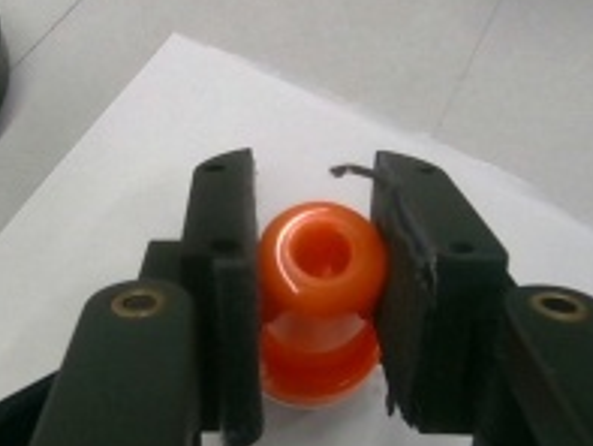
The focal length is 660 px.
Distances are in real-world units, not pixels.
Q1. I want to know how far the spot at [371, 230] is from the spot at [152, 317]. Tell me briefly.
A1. Close to 4.1 cm.

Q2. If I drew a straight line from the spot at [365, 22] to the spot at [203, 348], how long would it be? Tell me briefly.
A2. 12.0 cm

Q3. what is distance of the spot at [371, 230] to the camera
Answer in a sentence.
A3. I'd estimate 9.8 cm.

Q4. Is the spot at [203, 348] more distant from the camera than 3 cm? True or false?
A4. True

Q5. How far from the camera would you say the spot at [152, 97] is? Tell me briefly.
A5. Depth: 14.9 cm.

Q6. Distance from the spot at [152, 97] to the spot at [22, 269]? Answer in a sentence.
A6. That's roughly 5.0 cm.

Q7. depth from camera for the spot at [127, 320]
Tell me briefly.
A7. About 6.8 cm from the camera.

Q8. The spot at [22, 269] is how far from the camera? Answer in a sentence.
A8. Its depth is about 12.4 cm.

